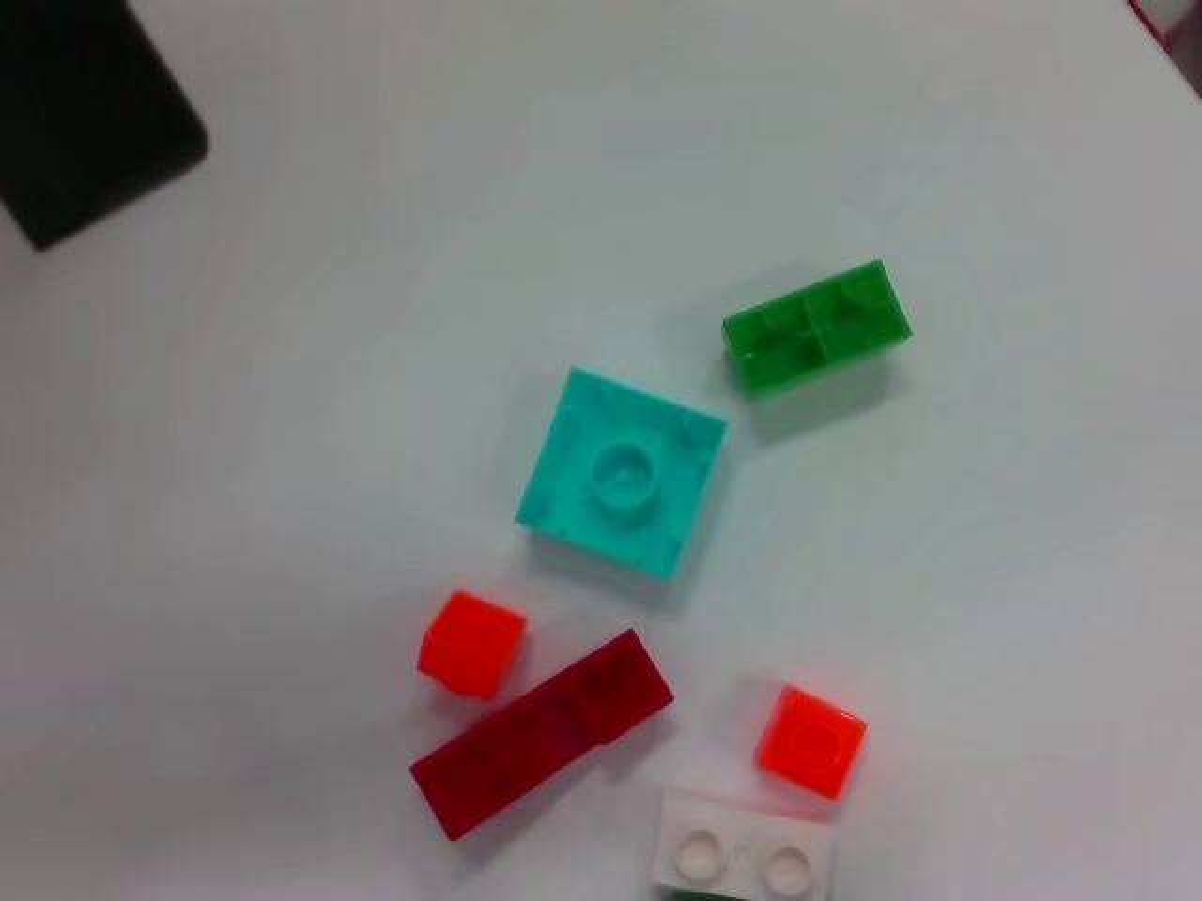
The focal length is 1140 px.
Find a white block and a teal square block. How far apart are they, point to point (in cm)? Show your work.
White block: pixel (746, 855), depth ≈ 20.9 cm
Teal square block: pixel (620, 472), depth ≈ 22.0 cm
Gap across the image ≈ 7.3 cm
Depth gap = 22.0 - 20.9 = 1.1 cm
Straight-line distance = √(gap across the image² + depth gap²) = √(7.3² + 1.1²) = 7.4 cm
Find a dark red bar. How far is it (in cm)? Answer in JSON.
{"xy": [541, 734], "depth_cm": 21.3}
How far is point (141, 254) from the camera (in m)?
0.235
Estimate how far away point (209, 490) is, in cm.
22.9
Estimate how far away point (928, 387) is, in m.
0.224
